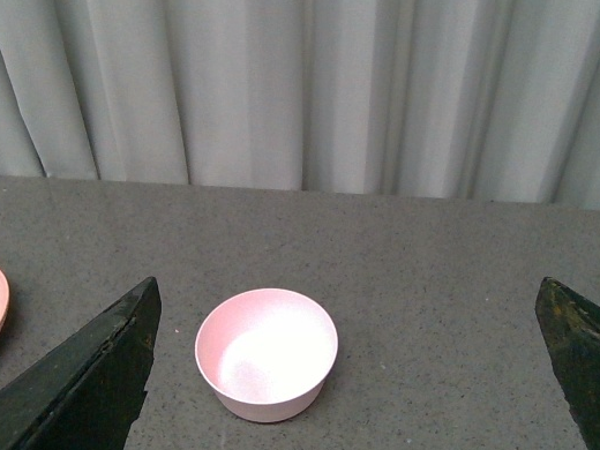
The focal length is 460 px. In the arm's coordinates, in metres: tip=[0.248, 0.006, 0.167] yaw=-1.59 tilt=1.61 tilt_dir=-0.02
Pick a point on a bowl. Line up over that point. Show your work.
Bowl: pixel (265, 353)
Where the gripper would land: below the picture
Gap right in the picture ~ -0.048 m
Gap up in the picture ~ 0.232 m
Picture right, in the arm's axes = (cos(yaw), sin(yaw)) = (cos(-1.59), sin(-1.59)) = (-0.019, -1.000)
Picture up, in the arm's axes = (-sin(yaw), cos(yaw)) = (1.000, -0.019)
Move = gap right * picture right + gap up * picture up = -0.048 * (-0.019, -1.000) + 0.232 * (1.000, -0.019) = (0.233, 0.044) m
Goal = tip + move = (0.248, 0.006) + (0.233, 0.044) = (0.481, 0.050) m
Distance to move = sqrt(0.233**2 + 0.044**2) = 0.237 m
Lined up before moving (within 0.02 m)? 0.237 >= 0.02, so no
